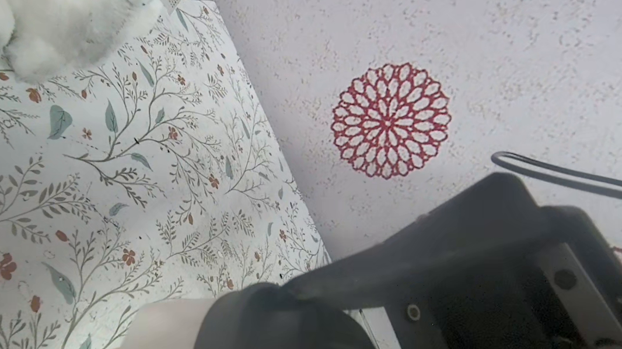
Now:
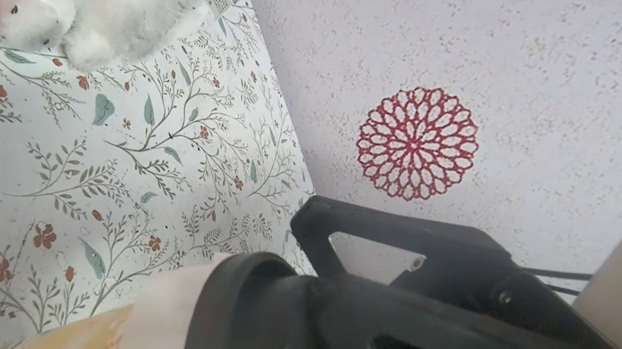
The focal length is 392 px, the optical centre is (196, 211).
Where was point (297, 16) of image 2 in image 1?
[259, 4]
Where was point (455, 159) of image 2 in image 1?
[429, 132]
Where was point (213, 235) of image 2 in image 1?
[191, 239]
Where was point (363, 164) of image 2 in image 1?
[340, 147]
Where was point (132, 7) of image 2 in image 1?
[75, 9]
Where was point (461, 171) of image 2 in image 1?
[437, 144]
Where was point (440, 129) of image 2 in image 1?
[412, 104]
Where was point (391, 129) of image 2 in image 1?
[364, 109]
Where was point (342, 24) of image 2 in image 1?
[304, 7]
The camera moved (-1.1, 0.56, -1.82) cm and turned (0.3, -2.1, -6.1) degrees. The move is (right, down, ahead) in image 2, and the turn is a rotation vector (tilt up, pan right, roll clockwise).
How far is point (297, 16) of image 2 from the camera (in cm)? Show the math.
In image 1: (259, 4)
Lens distortion: small, but non-square pixels can throw off triangulation
Estimated depth ~ 69.4 cm
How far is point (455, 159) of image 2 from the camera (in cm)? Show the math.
In image 1: (429, 132)
Lens distortion: small
Corrected for the turn = (429, 132) rotated by (-0.3, 2.1, 6.1) degrees = (456, 159)
Disparity in x = 456 - 455 = 1 px, too small to triangulate
Estimated depth ~ 61.2 cm
